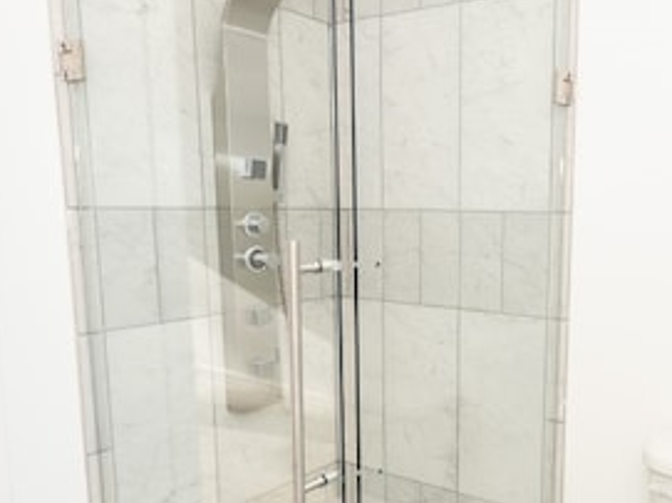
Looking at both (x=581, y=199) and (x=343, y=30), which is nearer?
(x=343, y=30)

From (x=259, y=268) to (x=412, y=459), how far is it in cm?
67

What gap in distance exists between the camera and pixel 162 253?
1.93 m

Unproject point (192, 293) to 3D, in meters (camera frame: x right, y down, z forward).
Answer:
(-0.36, 0.12, 1.95)

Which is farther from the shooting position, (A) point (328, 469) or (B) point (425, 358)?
(B) point (425, 358)

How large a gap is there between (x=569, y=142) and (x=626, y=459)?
0.90 metres

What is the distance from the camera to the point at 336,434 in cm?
151

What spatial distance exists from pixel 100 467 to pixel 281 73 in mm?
1093

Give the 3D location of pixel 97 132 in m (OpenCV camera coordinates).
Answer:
(-0.55, -0.27, 1.86)

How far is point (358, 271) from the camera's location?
151cm

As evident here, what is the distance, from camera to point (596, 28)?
1794 millimetres

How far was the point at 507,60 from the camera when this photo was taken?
6.14 ft

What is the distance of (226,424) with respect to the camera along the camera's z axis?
1.96m

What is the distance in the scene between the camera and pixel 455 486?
197 cm

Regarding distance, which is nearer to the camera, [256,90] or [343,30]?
[343,30]

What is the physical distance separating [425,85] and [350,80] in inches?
18.9

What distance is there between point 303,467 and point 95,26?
1147 millimetres

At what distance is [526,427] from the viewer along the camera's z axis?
1.95 meters

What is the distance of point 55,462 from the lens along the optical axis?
1.81 meters

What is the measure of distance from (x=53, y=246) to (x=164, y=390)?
46 centimetres

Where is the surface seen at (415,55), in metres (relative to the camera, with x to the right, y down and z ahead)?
(0.21, -0.49, 1.80)
